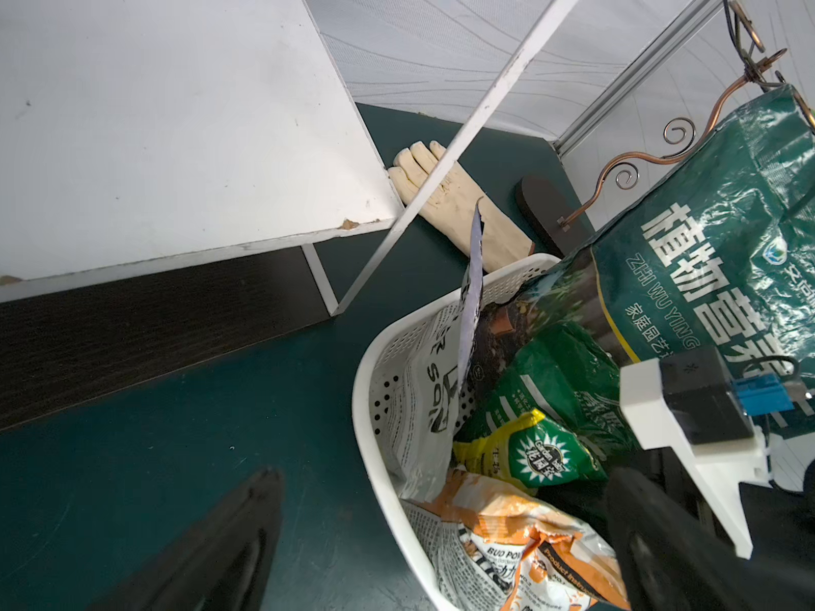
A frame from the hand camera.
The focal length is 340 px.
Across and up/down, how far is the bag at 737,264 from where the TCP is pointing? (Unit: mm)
196 mm right, then 3 mm up
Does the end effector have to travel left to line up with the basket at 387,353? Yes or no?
yes
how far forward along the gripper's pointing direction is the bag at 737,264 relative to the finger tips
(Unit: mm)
~152 mm
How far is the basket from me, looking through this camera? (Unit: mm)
~290 mm
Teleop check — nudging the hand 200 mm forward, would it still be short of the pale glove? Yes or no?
yes
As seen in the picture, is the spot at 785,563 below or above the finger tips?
below
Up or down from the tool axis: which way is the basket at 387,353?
down
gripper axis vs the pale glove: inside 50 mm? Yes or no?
yes
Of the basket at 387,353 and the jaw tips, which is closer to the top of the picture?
the basket at 387,353
